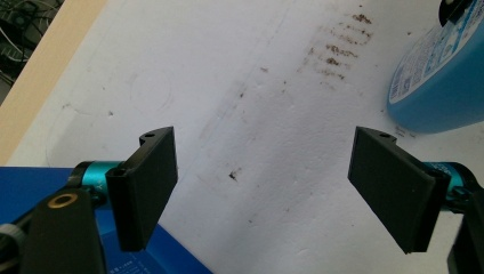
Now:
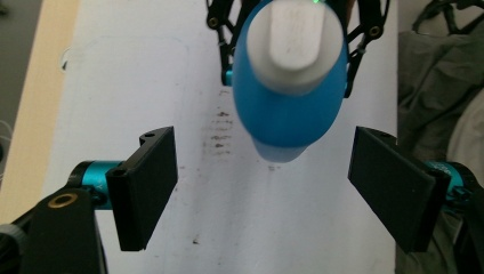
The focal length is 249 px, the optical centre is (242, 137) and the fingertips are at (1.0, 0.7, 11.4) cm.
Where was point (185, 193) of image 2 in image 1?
[251, 107]
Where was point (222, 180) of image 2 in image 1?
[311, 112]
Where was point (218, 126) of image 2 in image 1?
[346, 33]
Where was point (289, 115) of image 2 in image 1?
out of view
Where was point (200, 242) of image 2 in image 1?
[238, 180]
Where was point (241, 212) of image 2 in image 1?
[316, 171]
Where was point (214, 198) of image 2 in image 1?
[287, 130]
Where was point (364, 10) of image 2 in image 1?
out of view
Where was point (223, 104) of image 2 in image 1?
[368, 4]
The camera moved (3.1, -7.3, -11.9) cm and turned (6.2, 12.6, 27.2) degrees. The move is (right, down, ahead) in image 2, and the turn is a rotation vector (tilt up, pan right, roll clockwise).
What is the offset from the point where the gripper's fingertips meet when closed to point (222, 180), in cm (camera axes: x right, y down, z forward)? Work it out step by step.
In image 1: (311, 112)
Lens distortion: small
Corrected for the turn = (311, 112) rotated by (-6.2, -12.6, -27.2) degrees = (244, 123)
Disparity in y = 123 - 180 = -57 px
Pixels from centre = 123 - 137 = -14 px
Depth = (focal length * move down - pixels from centre * move ahead) / disparity = (249 * (-7.3) - (-14) * (-11.9)) / (-57) = (-1817.7 - 166.6) / (-57) = -1984.3 / (-57) = 34.8 cm
Right of the camera: about -2.8 cm
Down from the camera: about 6.2 cm
From the fingertips = (right, down, depth) - fingertips = (-2.8, 6.2, 34.8) - (1.0, 0.7, 11.4) = (-3.8, 5.5, 23.4) cm
Between the fingers? no
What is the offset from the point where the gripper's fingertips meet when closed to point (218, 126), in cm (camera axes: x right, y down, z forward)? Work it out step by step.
In image 1: (346, 33)
Lens distortion: small
Corrected for the turn = (346, 33) rotated by (-6.2, -12.6, -27.2) degrees = (238, 46)
Disparity in y = 46 - 126 = -80 px
Pixels from centre = 46 - 137 = -91 px
Depth = (focal length * move down - pixels from centre * move ahead) / disparity = (249 * (-7.3) - (-91) * (-11.9)) / (-80) = (-1817.7 - 1082.9) / (-80) = -2900.6 / (-80) = 36.3 cm
Right of the camera = (x - centre x) * depth / focal length = (218 - 242) * 36.3 / 249 = -3.5 cm
Down from the camera = (y - centre y) * depth / focal length = (126 - 137) * 36.3 / 249 = -1.6 cm
From the fingertips = (right, down, depth) - fingertips = (-3.5, -1.6, 36.3) - (1.0, 0.7, 11.4) = (-4.5, -2.3, 24.9) cm
Between the fingers? no
